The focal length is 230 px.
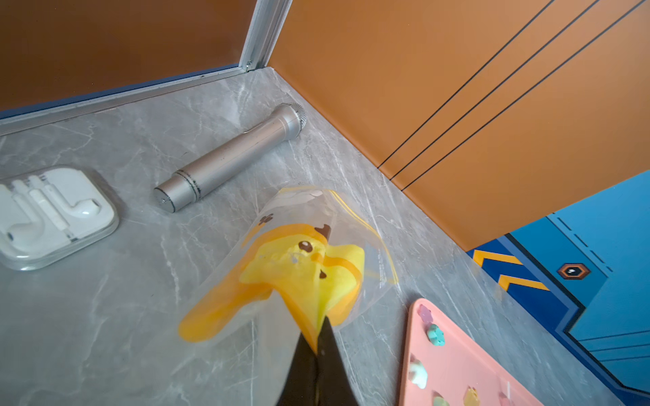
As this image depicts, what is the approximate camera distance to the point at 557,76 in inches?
12.86

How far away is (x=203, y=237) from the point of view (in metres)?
0.213

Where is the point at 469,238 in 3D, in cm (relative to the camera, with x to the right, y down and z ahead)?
(33.7, 8.2, 50.8)

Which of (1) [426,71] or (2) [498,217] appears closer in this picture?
(1) [426,71]

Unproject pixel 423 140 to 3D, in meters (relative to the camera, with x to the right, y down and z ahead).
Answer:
(0.206, -0.107, 0.444)

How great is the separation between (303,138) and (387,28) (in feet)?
0.722

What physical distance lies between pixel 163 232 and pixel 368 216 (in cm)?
27.6

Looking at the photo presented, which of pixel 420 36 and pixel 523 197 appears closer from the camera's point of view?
pixel 420 36

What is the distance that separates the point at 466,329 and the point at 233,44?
58.7 cm

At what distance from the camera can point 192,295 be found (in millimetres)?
185

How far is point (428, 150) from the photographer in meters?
0.449

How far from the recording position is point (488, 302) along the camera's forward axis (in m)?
0.429

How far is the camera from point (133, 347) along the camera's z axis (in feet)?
0.500

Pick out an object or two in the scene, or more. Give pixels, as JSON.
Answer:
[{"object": "clear case", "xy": [52, 214]}, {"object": "clear ziploc bag", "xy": [302, 260]}]

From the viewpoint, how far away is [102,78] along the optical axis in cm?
24.2

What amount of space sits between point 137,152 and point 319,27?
1.193 ft

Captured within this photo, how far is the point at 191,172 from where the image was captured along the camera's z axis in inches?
8.18
